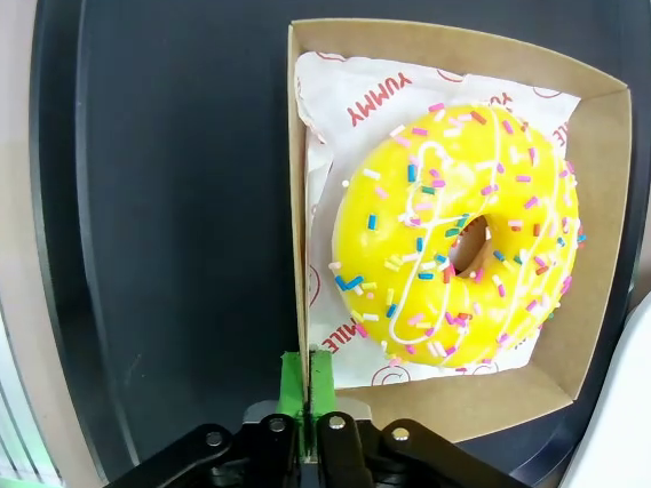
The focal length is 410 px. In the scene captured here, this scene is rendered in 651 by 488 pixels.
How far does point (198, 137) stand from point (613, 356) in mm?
225

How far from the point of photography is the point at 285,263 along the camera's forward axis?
15.2 cm

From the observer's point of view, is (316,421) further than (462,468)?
Yes

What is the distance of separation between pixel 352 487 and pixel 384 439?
0.077 feet

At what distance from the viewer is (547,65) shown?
12.4cm

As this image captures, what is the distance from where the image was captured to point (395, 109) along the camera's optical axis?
13.7 centimetres

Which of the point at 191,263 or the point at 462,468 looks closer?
the point at 462,468

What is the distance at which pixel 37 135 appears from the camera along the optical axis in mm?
114

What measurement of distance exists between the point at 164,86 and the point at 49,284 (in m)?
0.082

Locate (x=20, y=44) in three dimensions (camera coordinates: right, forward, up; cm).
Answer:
(-11.5, 11.1, 7.5)

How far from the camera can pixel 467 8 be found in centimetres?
13.9

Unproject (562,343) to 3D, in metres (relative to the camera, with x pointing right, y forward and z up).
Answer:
(0.108, 0.164, -0.045)

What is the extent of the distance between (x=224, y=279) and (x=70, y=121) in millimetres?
83

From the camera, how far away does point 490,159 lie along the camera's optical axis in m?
0.113

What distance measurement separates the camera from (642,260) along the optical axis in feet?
0.610

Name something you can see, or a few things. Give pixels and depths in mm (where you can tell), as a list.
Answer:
- black tray (163, 194): 138 mm
- yellow-glazed sprinkled donut (460, 240)

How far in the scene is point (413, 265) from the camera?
0.390 ft

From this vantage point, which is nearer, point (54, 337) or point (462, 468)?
point (462, 468)
